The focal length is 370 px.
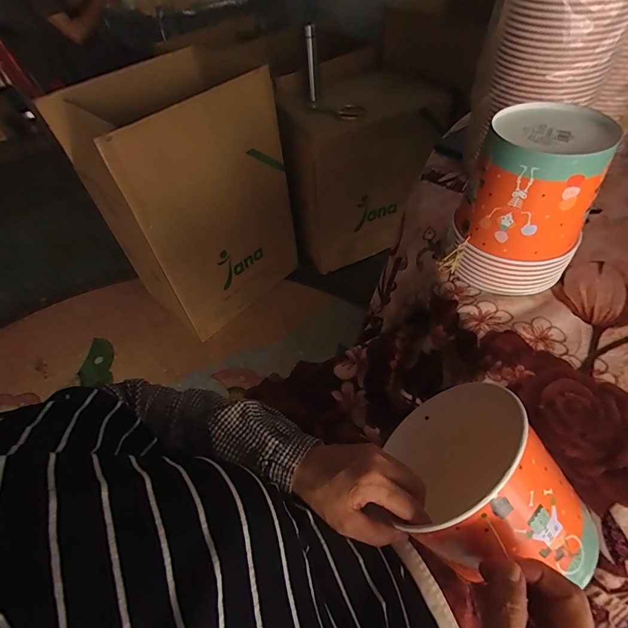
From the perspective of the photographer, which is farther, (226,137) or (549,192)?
(226,137)

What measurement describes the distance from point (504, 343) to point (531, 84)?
390mm

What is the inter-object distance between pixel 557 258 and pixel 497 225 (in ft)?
0.304

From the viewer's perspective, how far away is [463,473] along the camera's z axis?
305mm

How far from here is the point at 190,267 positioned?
1.233m

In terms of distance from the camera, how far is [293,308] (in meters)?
1.614

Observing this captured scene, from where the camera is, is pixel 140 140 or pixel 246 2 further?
pixel 246 2

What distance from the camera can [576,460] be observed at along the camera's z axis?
0.377 m

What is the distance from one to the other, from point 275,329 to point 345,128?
805mm

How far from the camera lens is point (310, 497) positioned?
1.043 feet

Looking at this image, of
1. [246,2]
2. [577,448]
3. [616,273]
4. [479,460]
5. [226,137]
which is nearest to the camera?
[479,460]

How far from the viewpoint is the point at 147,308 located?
4.904 feet

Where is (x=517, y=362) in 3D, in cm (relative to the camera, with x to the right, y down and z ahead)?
(24.2, 5.8, 43.6)

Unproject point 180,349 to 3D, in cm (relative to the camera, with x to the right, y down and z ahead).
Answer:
(-51.3, 13.7, 140.8)

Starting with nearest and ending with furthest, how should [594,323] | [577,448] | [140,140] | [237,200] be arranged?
1. [577,448]
2. [594,323]
3. [140,140]
4. [237,200]

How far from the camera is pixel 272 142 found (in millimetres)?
1214

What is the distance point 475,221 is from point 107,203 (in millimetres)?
978

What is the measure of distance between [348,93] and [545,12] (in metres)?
1.129

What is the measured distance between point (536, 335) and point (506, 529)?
26.0cm

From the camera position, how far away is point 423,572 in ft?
1.088

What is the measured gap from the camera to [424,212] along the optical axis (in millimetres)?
666

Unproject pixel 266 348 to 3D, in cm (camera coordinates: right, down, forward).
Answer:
(-19.5, 14.4, 150.5)

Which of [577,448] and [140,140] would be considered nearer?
[577,448]
